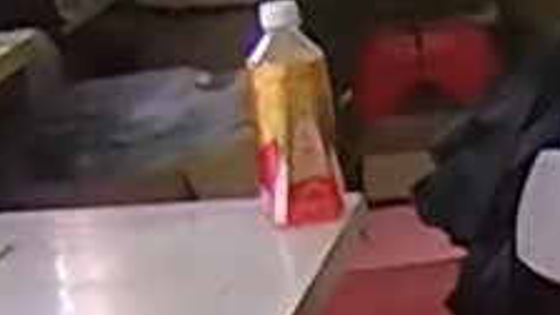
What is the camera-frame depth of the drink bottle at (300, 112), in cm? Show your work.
Edges: (277, 0), (306, 225)
True size across the view ≈ 19.2 cm
Size in the image = √((306 − 277)² + (225 − 0)²) = 227 px
Focal length ≈ 1470 px
Depth = focal length × true size / size in the image = 1470 × 19.2 / 227 = 124.3 cm
